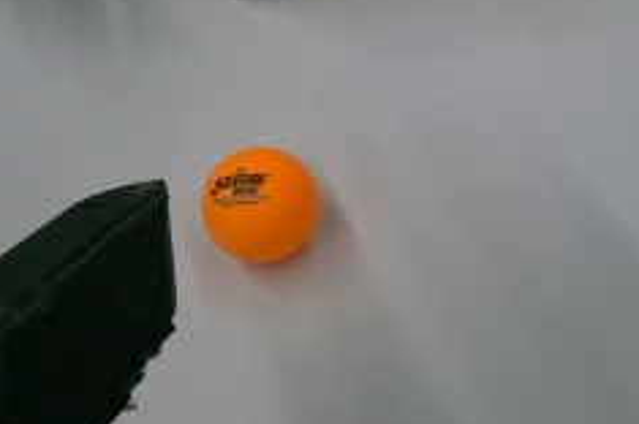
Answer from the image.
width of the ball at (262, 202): 0.038 metres
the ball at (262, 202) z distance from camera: 0.189 metres
